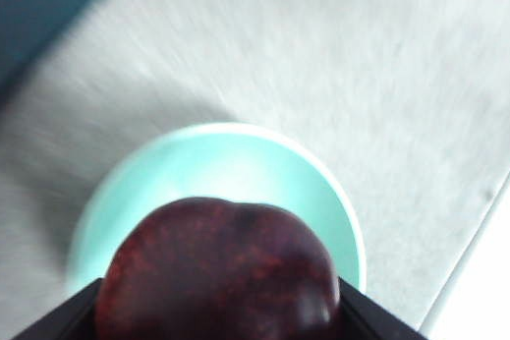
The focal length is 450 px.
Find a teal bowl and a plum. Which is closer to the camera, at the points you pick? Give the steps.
Teal bowl: pixel (221, 157), depth ≈ 22.2 cm
Plum: pixel (219, 307), depth ≈ 9.1 cm
Comparison: 9.1 < 22.2
Answer: plum
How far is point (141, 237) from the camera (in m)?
0.10
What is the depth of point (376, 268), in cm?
25.5
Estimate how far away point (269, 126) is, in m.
0.25
